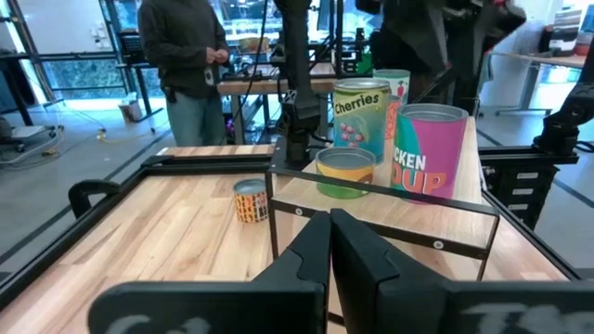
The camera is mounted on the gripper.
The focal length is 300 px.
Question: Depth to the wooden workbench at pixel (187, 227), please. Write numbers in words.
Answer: fifty-two centimetres

